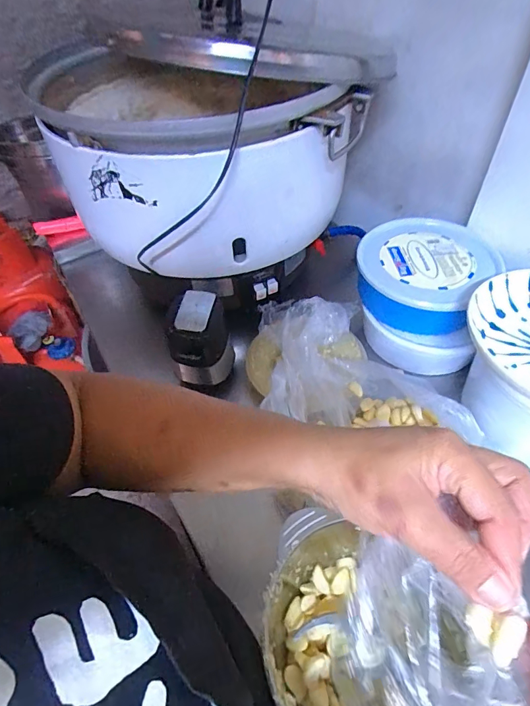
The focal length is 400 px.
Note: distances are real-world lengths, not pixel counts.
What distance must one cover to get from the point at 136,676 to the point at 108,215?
21.65 inches

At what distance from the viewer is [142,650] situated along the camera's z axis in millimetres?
184

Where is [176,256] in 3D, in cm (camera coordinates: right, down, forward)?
(-12.7, -13.8, 57.7)

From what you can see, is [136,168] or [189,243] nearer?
[136,168]

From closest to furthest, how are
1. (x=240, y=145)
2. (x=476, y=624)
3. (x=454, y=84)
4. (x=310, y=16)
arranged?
(x=476, y=624), (x=240, y=145), (x=454, y=84), (x=310, y=16)

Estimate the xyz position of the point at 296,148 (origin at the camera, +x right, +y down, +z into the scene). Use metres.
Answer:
(0.039, -0.252, 0.497)

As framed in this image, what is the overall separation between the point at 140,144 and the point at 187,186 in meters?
0.067

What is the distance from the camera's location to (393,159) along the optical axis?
2.532 ft

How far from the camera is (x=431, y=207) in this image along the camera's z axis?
2.451 feet

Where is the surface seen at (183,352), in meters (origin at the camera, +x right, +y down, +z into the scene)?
(-0.118, -0.001, 0.587)

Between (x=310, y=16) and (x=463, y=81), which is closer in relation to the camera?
(x=463, y=81)

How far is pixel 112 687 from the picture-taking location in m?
0.169

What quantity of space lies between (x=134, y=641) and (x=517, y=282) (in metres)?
0.571

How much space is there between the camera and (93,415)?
0.289 meters

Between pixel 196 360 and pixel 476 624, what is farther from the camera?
pixel 196 360

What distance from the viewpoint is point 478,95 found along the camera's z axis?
60.4cm

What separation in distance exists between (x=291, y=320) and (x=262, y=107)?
0.253 m

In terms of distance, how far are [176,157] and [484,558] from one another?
18.96 inches

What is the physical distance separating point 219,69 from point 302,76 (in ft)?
0.323

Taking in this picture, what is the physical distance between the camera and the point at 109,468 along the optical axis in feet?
0.931

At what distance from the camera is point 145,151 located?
0.468 m

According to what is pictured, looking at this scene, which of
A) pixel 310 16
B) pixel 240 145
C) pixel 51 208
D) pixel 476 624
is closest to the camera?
pixel 476 624

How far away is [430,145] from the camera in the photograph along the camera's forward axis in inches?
27.53
